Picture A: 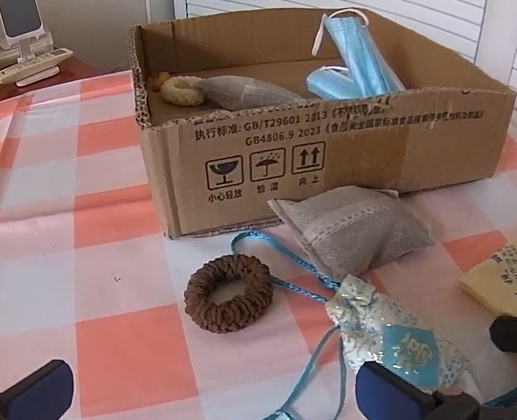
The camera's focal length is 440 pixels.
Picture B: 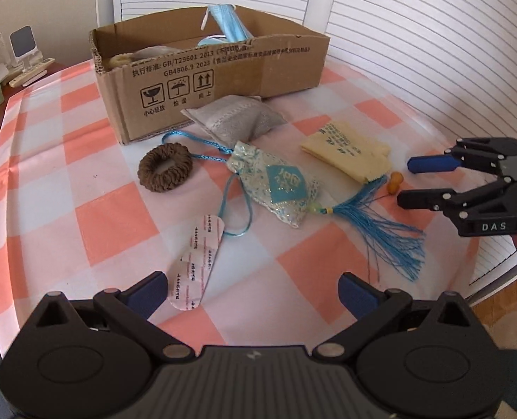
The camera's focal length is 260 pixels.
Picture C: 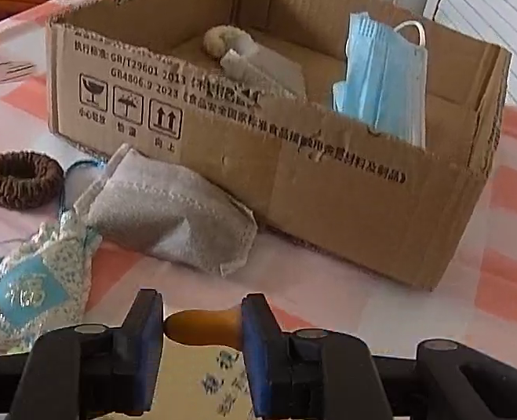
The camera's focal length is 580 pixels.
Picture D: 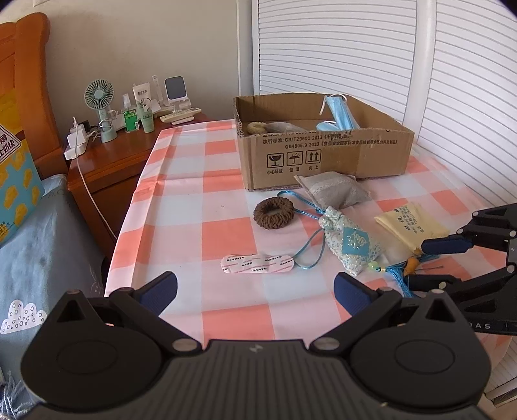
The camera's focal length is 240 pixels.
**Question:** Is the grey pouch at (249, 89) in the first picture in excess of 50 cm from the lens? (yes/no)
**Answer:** no

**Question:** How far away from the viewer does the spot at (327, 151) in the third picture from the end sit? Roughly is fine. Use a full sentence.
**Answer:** Looking through the camera, the spot at (327, 151) in the third picture from the end is about 23 cm away.

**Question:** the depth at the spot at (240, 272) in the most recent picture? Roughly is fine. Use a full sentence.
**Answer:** Seen from the camera, the spot at (240, 272) in the most recent picture lies at a depth of 22 cm.

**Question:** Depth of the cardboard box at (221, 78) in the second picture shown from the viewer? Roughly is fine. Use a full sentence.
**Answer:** The distance from the camera to the cardboard box at (221, 78) in the second picture shown comes out to 22 cm.

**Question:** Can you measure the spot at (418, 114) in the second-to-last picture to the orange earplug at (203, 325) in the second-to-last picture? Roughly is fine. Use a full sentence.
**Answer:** The actual distance between the spot at (418, 114) in the second-to-last picture and the orange earplug at (203, 325) in the second-to-last picture is close to 26 cm.

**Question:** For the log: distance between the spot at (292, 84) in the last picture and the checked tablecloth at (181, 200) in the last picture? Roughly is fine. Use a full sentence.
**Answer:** The real-world distance between the spot at (292, 84) in the last picture and the checked tablecloth at (181, 200) in the last picture is approximately 75 cm.

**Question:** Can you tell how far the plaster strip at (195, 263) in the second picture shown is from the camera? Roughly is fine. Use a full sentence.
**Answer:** The distance from the camera to the plaster strip at (195, 263) in the second picture shown comes out to 16 cm.

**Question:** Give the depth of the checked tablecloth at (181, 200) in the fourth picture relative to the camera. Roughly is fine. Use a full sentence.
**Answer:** The distance from the camera to the checked tablecloth at (181, 200) in the fourth picture is 30 cm.

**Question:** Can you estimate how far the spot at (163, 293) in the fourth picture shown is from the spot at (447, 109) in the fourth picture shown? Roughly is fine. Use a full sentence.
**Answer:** The Euclidean distance from the spot at (447, 109) in the fourth picture shown to the spot at (163, 293) in the fourth picture shown measures 61 cm.

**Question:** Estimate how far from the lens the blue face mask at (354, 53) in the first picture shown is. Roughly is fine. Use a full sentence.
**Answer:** The distance from the camera to the blue face mask at (354, 53) in the first picture shown comes out to 31 cm.

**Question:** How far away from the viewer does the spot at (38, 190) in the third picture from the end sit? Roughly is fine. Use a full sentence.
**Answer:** The camera sees the spot at (38, 190) in the third picture from the end at a depth of 17 cm.

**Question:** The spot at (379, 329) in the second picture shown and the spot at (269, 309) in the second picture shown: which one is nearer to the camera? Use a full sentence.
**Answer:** For the spot at (379, 329) in the second picture shown versus the spot at (269, 309) in the second picture shown, closer to the camera is the spot at (379, 329) in the second picture shown.

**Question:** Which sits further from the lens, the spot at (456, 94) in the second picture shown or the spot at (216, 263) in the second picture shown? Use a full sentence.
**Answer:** Out of the spot at (216, 263) in the second picture shown and the spot at (456, 94) in the second picture shown, the one further from the camera is the spot at (456, 94) in the second picture shown.

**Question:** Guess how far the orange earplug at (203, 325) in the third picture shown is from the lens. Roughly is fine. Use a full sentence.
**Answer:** Along the camera's viewing axis, the orange earplug at (203, 325) in the third picture shown is 14 cm out.

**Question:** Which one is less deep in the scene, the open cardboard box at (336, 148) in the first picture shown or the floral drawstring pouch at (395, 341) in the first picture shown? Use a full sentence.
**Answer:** Between the floral drawstring pouch at (395, 341) in the first picture shown and the open cardboard box at (336, 148) in the first picture shown, the nearer to the camera turns out to be the floral drawstring pouch.

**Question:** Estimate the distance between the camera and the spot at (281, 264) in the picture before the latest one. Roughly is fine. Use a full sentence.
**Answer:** The spot at (281, 264) in the picture before the latest one lies at roughly 31 cm from the camera.

